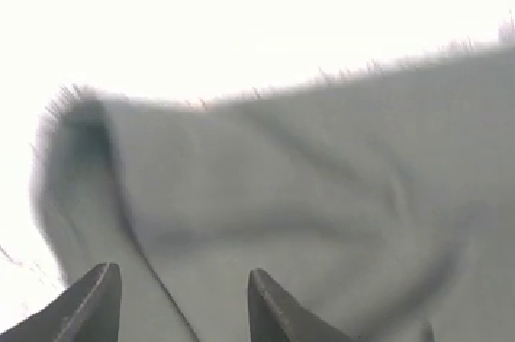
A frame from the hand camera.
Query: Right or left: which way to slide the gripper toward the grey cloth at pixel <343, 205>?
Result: right
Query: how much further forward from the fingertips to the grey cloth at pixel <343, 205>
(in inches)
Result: roughly 4 inches
